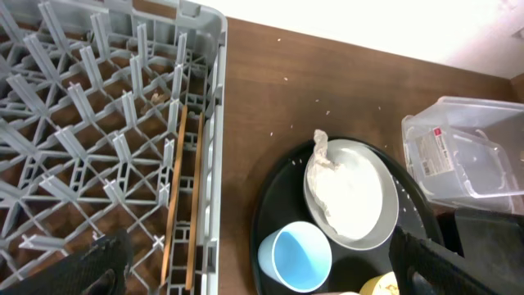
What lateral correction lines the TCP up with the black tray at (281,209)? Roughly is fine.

Looks like 3 centimetres to the right.

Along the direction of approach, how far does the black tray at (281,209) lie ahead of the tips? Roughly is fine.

Around 26 centimetres to go.

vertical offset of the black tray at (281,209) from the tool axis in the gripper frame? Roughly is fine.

It's 19 centimetres down in the gripper's frame.

